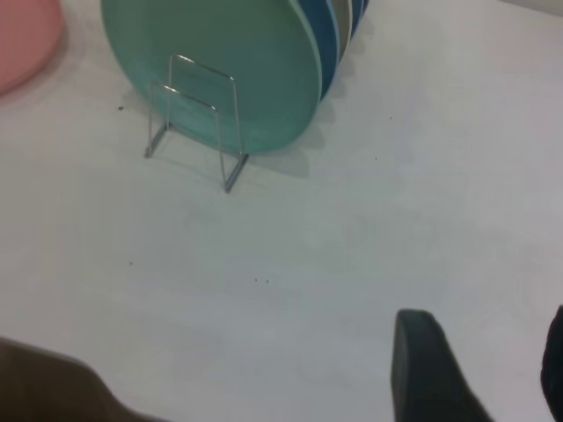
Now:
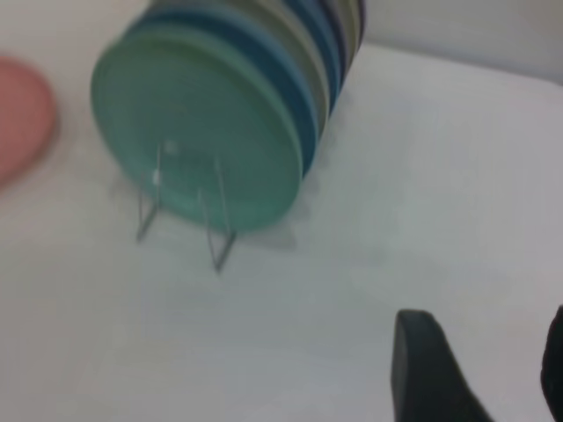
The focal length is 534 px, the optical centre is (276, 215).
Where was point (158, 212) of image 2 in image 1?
[168, 129]
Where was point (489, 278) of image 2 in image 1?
[500, 218]
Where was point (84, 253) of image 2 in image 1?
[90, 165]
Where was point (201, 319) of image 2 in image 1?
[208, 239]
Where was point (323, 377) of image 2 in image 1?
[326, 303]
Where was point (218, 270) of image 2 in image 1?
[227, 193]
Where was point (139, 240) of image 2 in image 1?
[147, 156]
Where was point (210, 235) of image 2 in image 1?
[222, 155]
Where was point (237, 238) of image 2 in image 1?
[249, 161]
